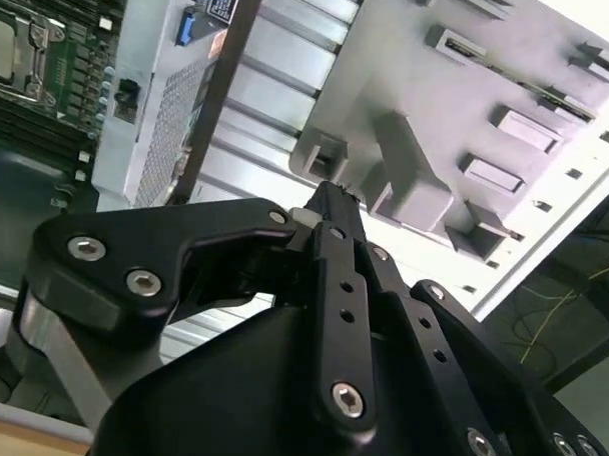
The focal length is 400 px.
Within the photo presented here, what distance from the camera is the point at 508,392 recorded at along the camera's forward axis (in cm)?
9.2

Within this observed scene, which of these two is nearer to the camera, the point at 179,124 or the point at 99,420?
the point at 99,420

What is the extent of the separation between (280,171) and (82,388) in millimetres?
323

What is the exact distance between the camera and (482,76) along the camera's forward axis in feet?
1.040

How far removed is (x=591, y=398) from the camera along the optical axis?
5.272ft

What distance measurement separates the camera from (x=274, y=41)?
1.040 ft

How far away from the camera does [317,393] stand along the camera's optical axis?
0.061 meters

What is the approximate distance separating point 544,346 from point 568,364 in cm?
17.9

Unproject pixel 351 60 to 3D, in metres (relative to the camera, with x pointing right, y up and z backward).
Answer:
(0.037, 0.135, -0.316)

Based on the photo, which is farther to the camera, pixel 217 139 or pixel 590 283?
pixel 590 283

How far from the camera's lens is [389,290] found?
0.354ft

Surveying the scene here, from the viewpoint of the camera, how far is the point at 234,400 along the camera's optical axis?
0.207 ft

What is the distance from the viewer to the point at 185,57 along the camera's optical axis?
0.212 meters

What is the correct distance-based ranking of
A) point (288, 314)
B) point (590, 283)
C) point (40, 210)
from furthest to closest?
point (590, 283)
point (40, 210)
point (288, 314)

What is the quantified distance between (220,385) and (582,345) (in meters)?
1.976

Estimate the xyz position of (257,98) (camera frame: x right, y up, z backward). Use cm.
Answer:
(-4.0, 11.2, -34.2)

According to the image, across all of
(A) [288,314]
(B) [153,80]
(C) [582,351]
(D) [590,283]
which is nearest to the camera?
(A) [288,314]

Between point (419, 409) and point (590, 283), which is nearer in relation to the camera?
point (419, 409)

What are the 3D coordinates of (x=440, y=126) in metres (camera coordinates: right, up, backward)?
(0.117, 0.088, -0.341)

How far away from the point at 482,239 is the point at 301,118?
206 millimetres

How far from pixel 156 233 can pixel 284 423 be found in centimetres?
4.7

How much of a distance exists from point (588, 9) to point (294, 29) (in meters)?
0.223

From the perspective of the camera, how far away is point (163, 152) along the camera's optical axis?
10.27 inches
